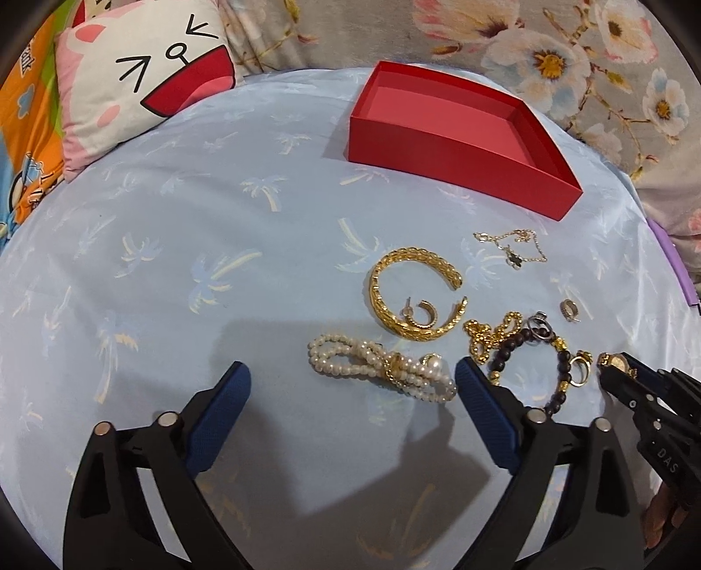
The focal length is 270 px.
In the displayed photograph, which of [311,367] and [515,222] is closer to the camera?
[311,367]

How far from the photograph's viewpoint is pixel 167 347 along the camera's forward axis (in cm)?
11.6

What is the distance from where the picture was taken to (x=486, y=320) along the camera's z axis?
0.14 metres

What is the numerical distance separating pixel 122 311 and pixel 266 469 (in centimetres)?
12.7

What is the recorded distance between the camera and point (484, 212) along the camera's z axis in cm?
20.9

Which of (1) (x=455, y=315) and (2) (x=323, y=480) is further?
(1) (x=455, y=315)

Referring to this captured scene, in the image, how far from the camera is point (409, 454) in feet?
0.33

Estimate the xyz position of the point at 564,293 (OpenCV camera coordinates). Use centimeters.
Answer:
(16.9, 0.7, 16.4)

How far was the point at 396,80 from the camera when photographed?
1.080 feet

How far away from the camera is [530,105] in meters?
0.35

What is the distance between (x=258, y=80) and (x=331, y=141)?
31.3 cm

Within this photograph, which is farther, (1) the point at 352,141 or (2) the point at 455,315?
(1) the point at 352,141

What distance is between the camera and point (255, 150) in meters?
0.24

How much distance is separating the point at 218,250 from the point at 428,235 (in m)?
0.14

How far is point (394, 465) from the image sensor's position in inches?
3.81

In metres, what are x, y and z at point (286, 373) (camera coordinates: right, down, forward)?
(-0.030, 0.041, 0.118)

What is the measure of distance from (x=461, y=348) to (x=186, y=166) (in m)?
0.29
